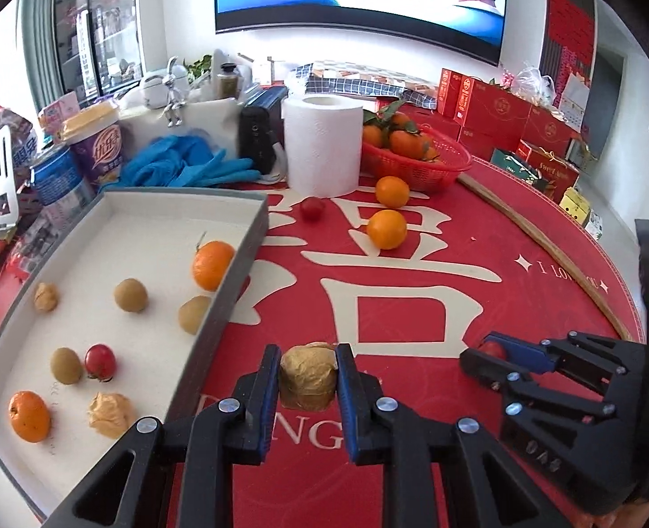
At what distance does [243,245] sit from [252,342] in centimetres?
6.6

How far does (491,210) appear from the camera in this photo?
31.4 cm

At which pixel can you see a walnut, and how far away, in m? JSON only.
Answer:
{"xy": [309, 381], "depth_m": 0.096}

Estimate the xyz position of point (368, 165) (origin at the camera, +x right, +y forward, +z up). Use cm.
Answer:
(5.3, 31.2, 11.9)

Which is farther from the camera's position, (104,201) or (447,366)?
(104,201)

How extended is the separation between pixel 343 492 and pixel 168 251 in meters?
0.229

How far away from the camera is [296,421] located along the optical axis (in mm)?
136

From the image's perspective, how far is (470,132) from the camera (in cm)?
119.3

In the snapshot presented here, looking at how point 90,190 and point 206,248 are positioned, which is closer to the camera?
point 206,248

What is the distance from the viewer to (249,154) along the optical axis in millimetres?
296

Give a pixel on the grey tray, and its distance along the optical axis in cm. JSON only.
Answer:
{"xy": [242, 265], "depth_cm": 18.8}

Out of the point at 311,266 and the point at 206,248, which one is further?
the point at 311,266

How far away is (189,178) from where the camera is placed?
0.255m

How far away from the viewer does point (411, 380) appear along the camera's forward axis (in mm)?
157

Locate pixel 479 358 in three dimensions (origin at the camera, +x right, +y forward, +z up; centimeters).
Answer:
(9.8, 14.4, -5.7)

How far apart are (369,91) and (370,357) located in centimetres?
156.1

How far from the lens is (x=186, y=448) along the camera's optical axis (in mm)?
58

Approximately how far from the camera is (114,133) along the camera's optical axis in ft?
0.736

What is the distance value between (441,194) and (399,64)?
5.561 ft

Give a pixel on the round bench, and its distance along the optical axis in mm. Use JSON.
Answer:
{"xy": [469, 256], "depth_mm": 244}

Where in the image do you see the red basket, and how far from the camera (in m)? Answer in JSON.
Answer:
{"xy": [420, 169], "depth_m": 0.273}
